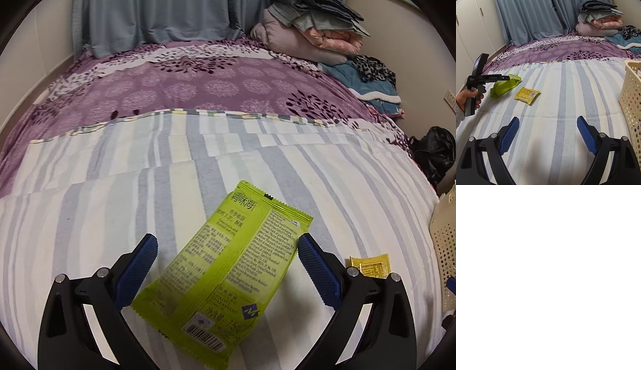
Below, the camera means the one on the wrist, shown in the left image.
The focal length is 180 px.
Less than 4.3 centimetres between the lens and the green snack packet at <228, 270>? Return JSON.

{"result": false}

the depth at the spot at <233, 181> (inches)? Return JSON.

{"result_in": 7.5}

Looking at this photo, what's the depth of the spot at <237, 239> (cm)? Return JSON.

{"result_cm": 11.1}

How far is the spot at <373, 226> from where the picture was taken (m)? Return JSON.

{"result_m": 0.163}

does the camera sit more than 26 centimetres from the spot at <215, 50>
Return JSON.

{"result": true}

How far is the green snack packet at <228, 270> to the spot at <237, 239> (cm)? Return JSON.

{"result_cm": 2.1}

